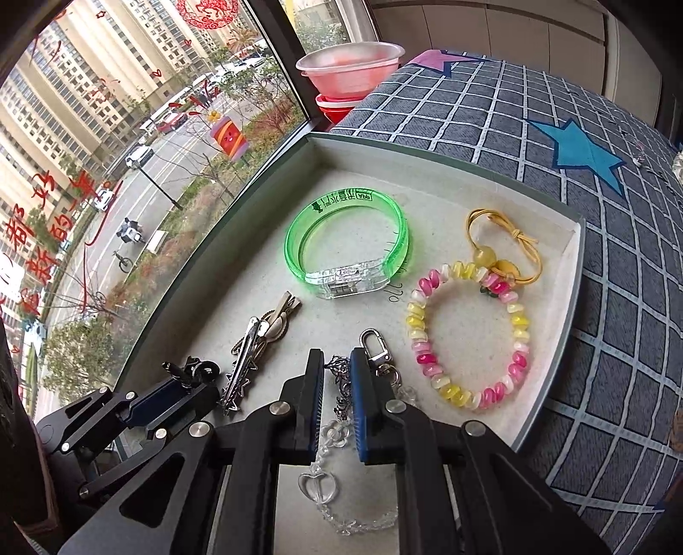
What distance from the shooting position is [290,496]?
108 mm

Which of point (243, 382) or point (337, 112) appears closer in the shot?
point (243, 382)

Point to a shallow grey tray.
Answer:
(574,256)

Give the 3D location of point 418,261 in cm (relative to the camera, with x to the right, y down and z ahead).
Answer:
(4.8, -1.7, 14.4)

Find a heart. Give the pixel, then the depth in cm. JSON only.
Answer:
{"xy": [318, 487], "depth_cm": 10.7}

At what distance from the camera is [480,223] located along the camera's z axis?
14.1 centimetres

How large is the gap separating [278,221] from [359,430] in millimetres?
164

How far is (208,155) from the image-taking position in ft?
2.414

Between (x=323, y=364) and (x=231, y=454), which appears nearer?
(x=231, y=454)

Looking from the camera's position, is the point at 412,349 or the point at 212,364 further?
the point at 212,364

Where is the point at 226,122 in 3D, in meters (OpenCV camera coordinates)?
(-0.374, -0.581, 0.712)

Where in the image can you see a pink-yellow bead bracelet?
[470,333]

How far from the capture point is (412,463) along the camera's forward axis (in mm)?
55

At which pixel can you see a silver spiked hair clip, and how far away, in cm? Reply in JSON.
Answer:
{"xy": [243, 367], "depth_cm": 14.1}

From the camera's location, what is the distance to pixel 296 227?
6.63 inches

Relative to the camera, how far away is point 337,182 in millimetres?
195

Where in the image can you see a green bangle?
(346, 252)

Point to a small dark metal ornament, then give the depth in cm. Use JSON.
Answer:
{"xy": [340, 367], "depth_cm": 13.0}

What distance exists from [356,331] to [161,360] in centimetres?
15.1

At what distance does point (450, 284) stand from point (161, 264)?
0.886 meters

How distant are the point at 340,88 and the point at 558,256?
907mm

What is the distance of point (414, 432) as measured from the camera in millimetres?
67

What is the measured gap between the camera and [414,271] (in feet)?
0.466
